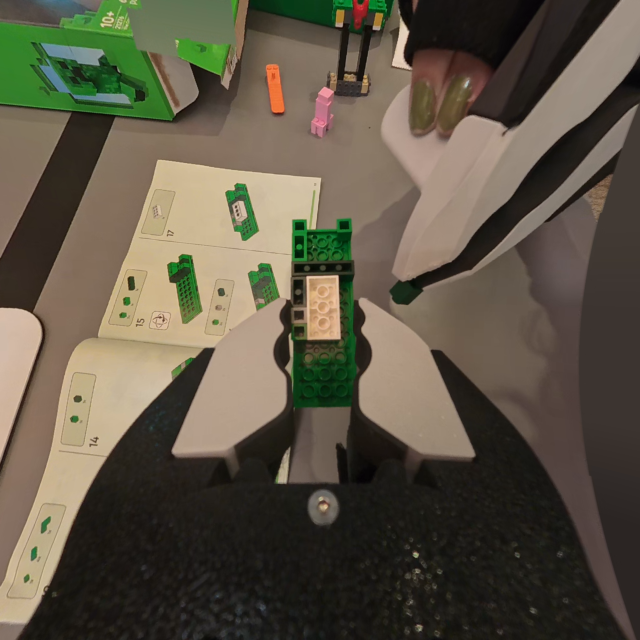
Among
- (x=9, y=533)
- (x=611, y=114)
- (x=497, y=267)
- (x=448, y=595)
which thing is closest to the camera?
(x=448, y=595)

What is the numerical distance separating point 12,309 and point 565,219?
1.855 ft

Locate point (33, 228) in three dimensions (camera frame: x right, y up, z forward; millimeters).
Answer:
(-280, 90, 262)

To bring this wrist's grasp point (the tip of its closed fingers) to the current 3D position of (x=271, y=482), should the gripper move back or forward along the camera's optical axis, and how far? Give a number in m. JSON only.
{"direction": "back", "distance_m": 0.089}

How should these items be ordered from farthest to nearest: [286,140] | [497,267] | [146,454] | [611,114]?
[286,140], [497,267], [611,114], [146,454]

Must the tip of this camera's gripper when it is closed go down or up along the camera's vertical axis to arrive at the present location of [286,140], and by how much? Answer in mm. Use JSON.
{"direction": "up", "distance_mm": 203}

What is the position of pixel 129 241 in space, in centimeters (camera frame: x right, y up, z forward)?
(-18.7, 7.7, 26.4)

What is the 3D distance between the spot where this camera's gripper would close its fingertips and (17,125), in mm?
422

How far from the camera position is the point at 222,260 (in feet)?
0.864

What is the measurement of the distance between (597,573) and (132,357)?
40.1cm

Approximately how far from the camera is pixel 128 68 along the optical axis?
0.262 meters

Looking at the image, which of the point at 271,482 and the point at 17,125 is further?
the point at 17,125

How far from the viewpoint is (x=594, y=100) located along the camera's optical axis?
2.94 inches

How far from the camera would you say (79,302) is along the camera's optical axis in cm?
24.3

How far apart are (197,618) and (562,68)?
126 mm

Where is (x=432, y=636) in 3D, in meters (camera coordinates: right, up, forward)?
(0.015, -0.043, 0.037)

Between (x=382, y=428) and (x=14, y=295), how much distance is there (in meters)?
0.341

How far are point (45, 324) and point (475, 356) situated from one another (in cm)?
38.9

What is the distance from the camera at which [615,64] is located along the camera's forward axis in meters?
0.068

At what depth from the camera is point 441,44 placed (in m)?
0.078

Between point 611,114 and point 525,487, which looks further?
point 611,114

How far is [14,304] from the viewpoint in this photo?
23.9 centimetres

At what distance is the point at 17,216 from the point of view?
10.40 inches

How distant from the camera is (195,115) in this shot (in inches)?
12.54

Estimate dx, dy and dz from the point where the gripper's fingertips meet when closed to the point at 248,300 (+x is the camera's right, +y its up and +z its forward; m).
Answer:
(-0.067, 0.009, 0.108)

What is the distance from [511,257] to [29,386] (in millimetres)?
466

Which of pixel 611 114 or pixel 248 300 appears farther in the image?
pixel 248 300
